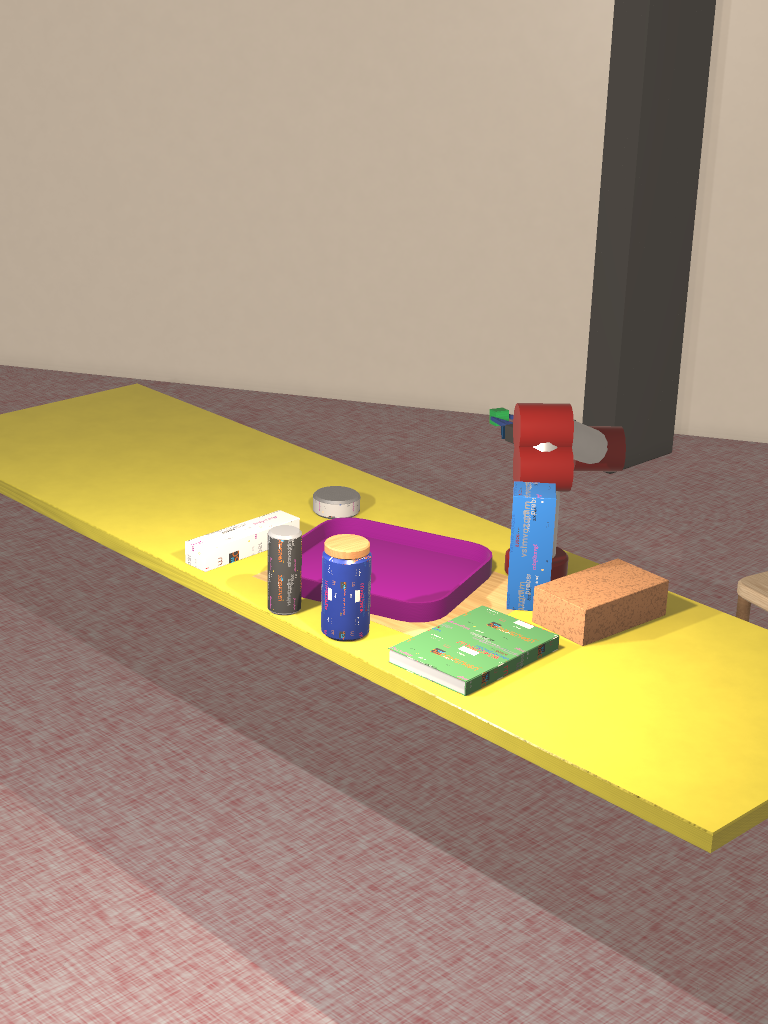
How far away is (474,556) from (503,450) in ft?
9.164

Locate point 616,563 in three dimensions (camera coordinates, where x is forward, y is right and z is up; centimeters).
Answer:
(272.6, 37.3, -8.3)

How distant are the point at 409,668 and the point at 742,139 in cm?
347.8

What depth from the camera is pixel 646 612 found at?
104.60 inches

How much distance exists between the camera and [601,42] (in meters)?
5.451

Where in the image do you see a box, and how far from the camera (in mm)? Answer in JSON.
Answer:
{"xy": [530, 542], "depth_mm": 2649}

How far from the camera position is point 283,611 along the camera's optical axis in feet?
8.667

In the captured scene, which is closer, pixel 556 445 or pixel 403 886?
pixel 556 445

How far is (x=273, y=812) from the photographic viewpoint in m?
3.493

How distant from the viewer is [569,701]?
2.410 m

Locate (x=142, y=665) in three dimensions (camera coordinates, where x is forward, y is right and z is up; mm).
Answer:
(4094, -582, -370)

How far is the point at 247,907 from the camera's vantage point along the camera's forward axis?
318.0cm

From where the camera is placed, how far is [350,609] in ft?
8.346

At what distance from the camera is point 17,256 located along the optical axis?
6193mm

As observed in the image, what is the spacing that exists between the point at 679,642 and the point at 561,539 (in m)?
2.324

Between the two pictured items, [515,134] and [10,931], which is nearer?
[10,931]

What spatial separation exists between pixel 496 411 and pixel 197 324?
3.067m

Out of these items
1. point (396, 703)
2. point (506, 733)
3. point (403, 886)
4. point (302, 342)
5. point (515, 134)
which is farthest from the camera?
point (302, 342)
